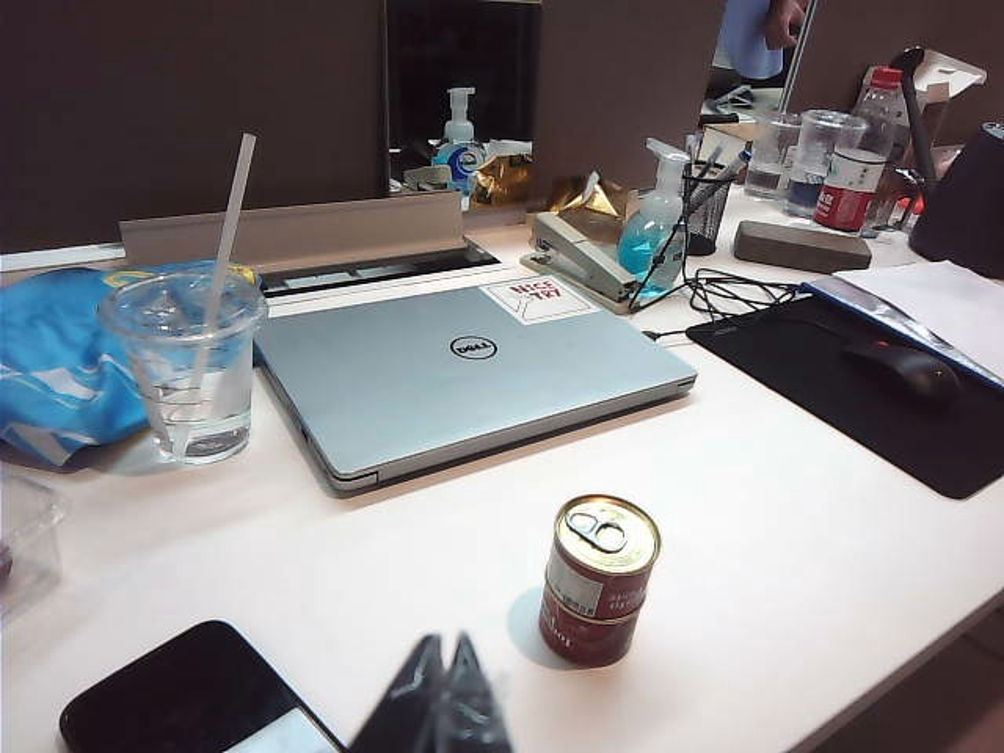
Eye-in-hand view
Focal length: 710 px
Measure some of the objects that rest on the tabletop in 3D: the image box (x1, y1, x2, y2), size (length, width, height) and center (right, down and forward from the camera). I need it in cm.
- small brown can: [546, 494, 660, 620], [5.1, 5.0, 7.3], [4.9, 11.1, 37.9] cm
- small brown can: [540, 585, 638, 667], [4.9, 1.7, 3.4], [4.3, 13.6, 37.6] cm

